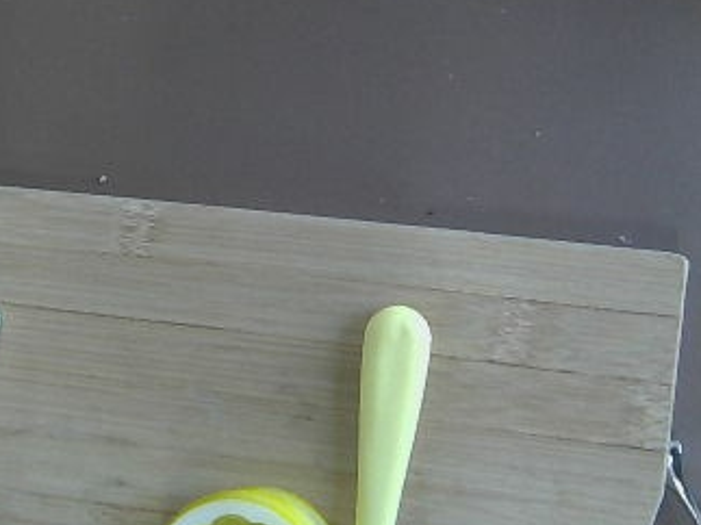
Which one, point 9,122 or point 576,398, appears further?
point 9,122

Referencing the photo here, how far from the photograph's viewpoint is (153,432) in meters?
0.352

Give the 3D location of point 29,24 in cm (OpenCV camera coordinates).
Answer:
(-12.0, -8.9, 36.2)

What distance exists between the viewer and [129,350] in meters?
0.350

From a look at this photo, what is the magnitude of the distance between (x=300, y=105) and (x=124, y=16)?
0.241ft

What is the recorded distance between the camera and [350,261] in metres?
0.344

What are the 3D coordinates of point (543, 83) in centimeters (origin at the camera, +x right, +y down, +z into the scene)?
(6.6, -6.2, 35.2)

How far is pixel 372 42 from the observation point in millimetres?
355

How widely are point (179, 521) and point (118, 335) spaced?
6.7 cm

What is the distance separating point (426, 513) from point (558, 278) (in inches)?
3.57

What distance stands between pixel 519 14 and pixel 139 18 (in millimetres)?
136

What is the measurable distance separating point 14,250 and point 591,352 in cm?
20.2

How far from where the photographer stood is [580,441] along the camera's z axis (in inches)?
13.53

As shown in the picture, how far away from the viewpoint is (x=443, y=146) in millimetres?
356

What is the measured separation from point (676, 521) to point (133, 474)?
18.7cm

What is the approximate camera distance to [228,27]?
1.172 ft

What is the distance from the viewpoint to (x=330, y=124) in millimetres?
357

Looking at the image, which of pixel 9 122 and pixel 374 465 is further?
pixel 9 122

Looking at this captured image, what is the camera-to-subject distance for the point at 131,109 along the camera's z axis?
0.362 metres

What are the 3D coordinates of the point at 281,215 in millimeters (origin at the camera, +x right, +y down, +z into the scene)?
(-24, -16, 345)
